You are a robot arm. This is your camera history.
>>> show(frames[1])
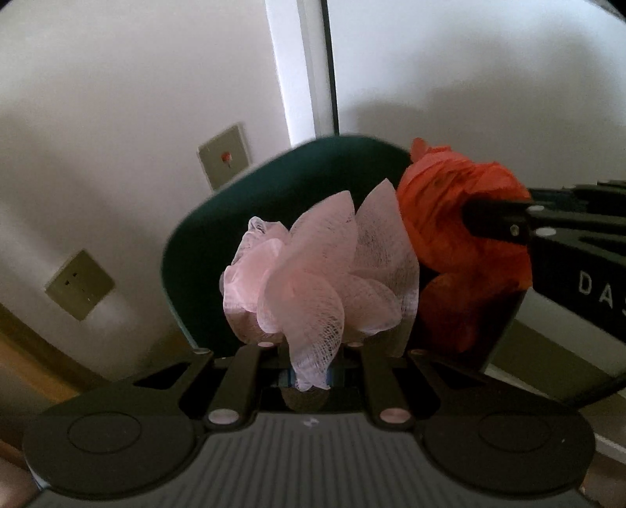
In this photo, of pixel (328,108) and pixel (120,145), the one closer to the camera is pixel (120,145).
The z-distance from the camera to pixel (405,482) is 4 cm.
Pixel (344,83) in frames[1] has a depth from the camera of 40 cm.
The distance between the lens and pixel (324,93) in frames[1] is 43 cm.
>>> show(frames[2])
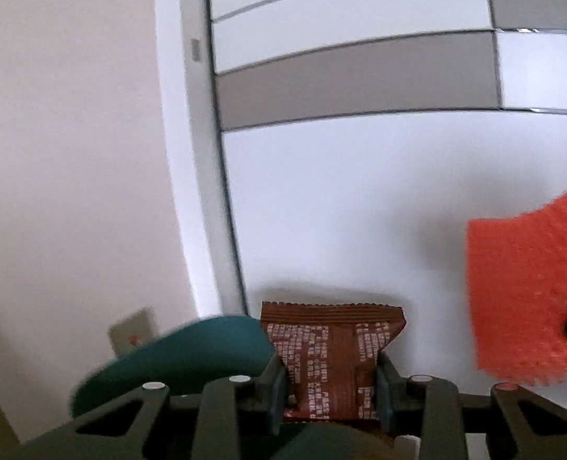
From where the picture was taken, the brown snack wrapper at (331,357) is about 12 cm away.
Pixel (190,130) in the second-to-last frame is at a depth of 31 cm.
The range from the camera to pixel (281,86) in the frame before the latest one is 40 cm.
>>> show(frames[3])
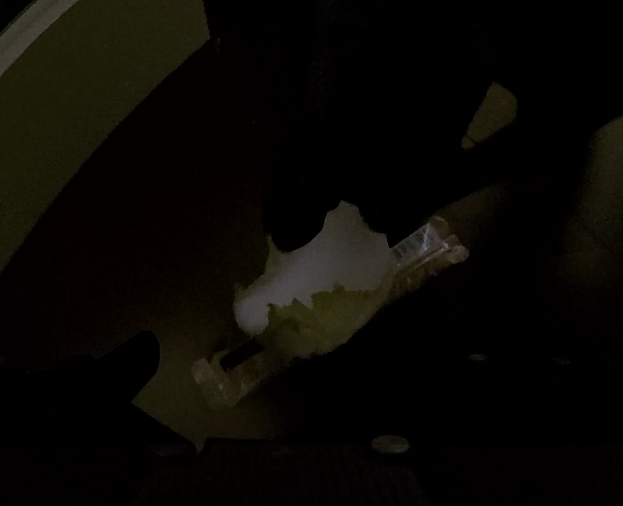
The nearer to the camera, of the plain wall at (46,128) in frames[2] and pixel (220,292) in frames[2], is the plain wall at (46,128) in frames[2].
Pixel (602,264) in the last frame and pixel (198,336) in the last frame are 26 cm apart.
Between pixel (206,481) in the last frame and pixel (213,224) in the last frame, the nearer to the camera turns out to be pixel (206,481) in the last frame.
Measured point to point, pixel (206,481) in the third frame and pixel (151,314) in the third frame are 17 cm apart.
